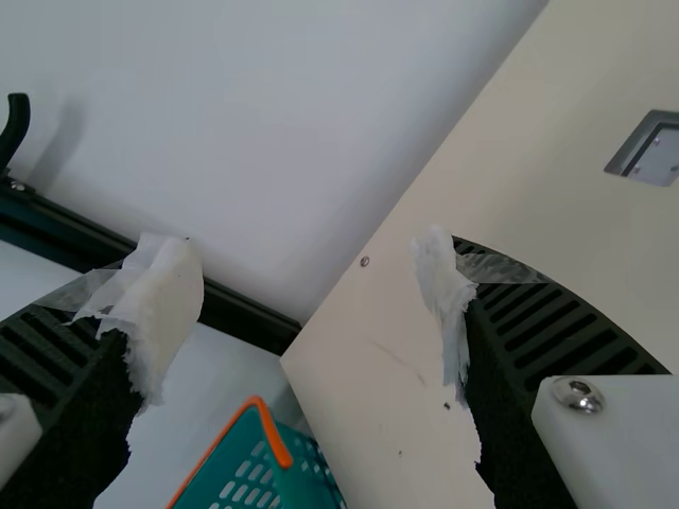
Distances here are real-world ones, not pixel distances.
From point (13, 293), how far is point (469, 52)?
0.598 metres

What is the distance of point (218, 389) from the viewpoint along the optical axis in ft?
1.891

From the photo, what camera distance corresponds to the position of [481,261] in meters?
0.106

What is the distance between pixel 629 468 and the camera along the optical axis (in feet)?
0.181

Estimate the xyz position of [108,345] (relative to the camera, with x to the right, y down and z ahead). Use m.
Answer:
(-0.048, 0.020, 0.085)

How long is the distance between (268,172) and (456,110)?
10.55 inches

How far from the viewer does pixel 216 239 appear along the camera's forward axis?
19.56 inches

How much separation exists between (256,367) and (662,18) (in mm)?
599

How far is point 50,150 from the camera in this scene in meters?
0.400

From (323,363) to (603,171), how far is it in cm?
33.7

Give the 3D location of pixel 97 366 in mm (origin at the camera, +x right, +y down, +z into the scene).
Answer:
(-48, 23, 80)

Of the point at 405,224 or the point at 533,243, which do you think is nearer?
the point at 533,243

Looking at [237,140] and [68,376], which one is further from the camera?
[237,140]

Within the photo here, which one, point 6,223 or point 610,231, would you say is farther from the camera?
point 6,223

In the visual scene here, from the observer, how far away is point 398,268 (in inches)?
18.10

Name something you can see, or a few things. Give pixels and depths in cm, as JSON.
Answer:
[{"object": "teal basket", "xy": [239, 472], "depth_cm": 49.7}]

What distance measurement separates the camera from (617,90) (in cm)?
37.6

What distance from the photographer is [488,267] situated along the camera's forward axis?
0.103 m
